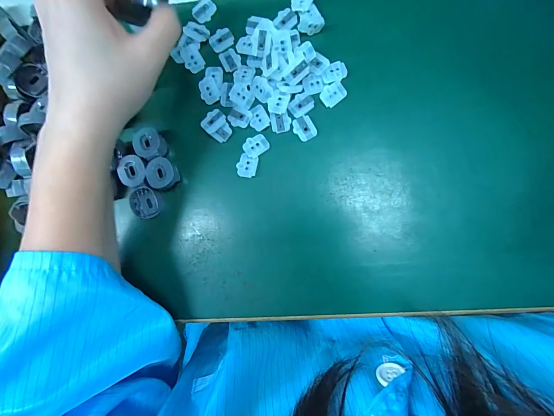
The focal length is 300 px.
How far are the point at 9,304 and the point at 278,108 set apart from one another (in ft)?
0.77

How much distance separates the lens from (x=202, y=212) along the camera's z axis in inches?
10.61

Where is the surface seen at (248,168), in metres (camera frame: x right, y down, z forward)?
(-0.026, -0.035, 0.260)

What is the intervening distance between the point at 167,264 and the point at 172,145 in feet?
0.36

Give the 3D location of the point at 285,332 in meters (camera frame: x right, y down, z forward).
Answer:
(0.007, 0.109, 0.259)

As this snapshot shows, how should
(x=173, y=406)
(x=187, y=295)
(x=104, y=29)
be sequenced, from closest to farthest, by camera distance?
(x=104, y=29)
(x=173, y=406)
(x=187, y=295)

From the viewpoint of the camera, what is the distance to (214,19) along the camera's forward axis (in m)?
0.28

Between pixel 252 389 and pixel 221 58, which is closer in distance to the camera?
pixel 252 389

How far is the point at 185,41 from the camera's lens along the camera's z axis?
27.0 centimetres

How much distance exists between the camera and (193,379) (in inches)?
9.37

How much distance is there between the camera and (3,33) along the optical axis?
0.28 metres

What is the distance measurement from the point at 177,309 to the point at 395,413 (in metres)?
0.19

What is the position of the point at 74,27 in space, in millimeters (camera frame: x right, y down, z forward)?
(-116, -103, 169)

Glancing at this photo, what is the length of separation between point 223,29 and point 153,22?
3.72 inches

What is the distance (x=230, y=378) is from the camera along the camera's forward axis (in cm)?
20.4

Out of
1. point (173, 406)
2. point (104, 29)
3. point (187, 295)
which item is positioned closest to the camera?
point (104, 29)

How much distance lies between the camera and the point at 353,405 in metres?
0.18

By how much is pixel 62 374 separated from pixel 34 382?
1.4 centimetres

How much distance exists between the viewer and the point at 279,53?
26.0 cm

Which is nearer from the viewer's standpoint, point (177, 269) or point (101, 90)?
point (101, 90)

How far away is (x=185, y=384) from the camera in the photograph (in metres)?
0.23

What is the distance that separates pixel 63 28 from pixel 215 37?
0.14 meters

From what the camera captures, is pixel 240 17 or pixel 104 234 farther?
pixel 240 17
